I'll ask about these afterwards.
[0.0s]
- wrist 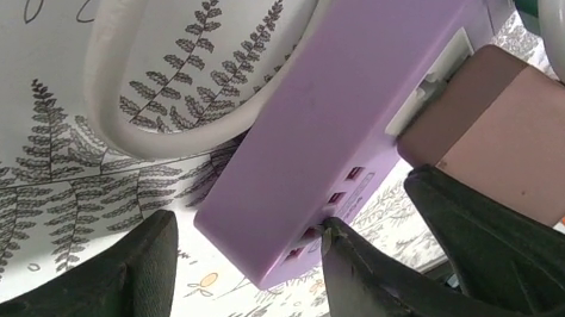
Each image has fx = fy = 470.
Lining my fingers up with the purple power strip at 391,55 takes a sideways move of 1.4 inches to the right.
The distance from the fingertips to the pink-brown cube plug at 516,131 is 3.2 inches.
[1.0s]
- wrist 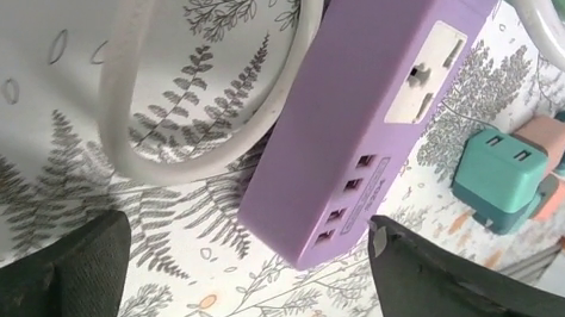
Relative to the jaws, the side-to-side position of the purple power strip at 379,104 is 1.5 inches to the right.
